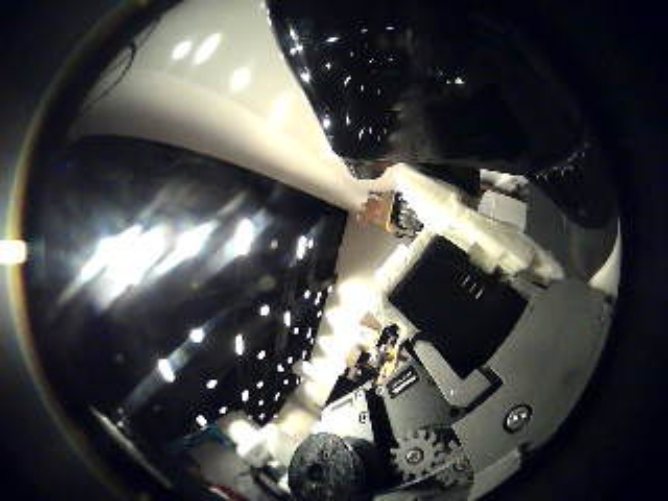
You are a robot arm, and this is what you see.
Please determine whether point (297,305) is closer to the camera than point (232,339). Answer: No.
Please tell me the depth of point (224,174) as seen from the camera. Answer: 2.36 m.
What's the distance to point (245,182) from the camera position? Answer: 2.74 m.
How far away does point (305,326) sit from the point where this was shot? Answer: 5.70 m.
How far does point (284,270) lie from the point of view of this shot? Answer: 4.24 m.
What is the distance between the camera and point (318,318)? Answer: 6.22 m.
